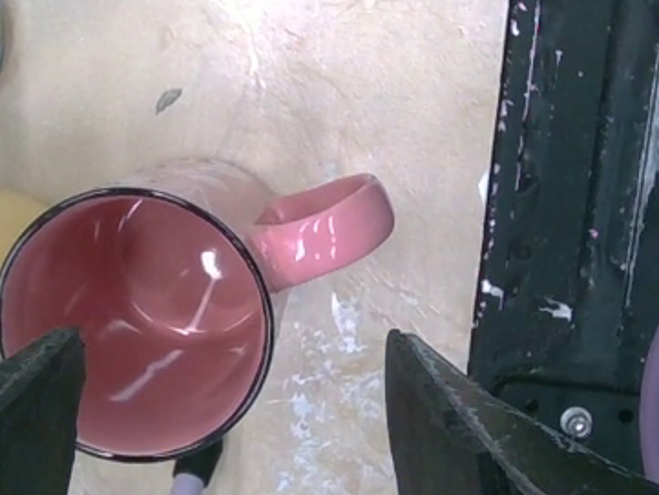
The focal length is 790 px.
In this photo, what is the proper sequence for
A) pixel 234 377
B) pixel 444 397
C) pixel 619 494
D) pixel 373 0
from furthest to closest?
pixel 373 0 → pixel 234 377 → pixel 444 397 → pixel 619 494

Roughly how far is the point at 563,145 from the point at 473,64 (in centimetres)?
5.0

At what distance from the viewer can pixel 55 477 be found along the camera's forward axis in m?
0.13

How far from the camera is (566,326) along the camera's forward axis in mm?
347

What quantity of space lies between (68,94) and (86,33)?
0.090ft

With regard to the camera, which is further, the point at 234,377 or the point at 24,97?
the point at 24,97

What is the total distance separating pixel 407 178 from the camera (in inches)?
13.38

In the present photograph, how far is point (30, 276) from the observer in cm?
24.1

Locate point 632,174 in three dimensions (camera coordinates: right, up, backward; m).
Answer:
(0.125, 0.031, -0.334)

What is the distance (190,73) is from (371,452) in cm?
18.8

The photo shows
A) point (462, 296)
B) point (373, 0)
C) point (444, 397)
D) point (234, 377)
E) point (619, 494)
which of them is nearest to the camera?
point (619, 494)

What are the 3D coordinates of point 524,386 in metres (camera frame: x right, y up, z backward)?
(0.085, -0.060, -0.353)

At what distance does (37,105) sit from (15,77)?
1.5cm

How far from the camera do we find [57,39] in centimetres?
33.1

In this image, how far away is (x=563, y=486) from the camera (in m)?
0.08

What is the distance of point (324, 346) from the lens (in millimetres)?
355

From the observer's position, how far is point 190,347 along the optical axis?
0.33m

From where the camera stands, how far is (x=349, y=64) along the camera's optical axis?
1.086 feet

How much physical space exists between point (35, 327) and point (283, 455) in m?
0.15

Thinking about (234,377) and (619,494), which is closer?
(619,494)

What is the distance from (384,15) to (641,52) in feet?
0.35

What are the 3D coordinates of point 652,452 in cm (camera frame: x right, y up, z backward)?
(13.9, -8.8, -35.2)

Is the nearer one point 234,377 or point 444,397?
point 444,397
